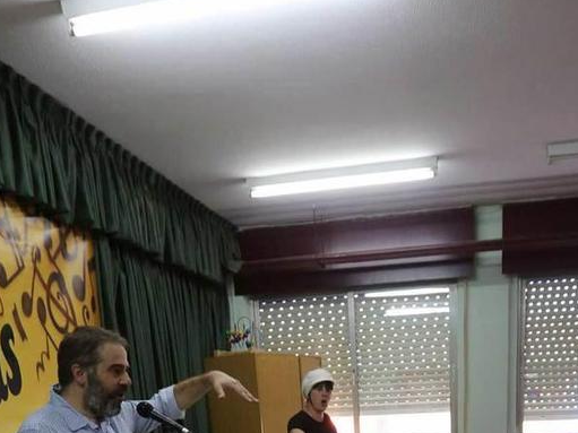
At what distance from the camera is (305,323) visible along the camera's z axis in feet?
15.3

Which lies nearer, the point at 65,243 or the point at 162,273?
the point at 65,243

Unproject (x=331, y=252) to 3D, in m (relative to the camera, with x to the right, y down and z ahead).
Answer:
(0.37, 0.30, 4.29)

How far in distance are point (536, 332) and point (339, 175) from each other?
7.53ft

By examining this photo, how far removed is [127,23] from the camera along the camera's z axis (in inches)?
72.7

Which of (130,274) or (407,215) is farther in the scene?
(407,215)

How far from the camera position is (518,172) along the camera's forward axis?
3468mm

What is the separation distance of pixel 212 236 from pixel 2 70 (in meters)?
2.12

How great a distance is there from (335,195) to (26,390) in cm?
235

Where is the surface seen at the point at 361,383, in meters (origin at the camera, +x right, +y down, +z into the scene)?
(0.65, 1.50, 4.53)

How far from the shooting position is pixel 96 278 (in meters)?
2.79

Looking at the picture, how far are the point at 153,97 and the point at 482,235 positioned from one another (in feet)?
9.41

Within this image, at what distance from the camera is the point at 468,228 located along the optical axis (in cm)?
407

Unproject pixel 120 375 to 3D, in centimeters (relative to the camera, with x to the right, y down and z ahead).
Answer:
(-50, 48, 163)

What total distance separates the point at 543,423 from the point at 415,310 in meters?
1.46

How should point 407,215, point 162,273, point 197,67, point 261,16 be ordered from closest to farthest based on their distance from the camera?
1. point 261,16
2. point 197,67
3. point 162,273
4. point 407,215

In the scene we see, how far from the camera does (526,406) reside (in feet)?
13.7

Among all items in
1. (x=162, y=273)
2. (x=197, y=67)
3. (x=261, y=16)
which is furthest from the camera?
(x=162, y=273)

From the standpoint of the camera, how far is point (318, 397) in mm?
2744

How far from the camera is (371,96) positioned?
2.44 metres

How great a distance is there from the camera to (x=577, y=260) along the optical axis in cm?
386

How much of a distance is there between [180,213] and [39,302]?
4.48 ft
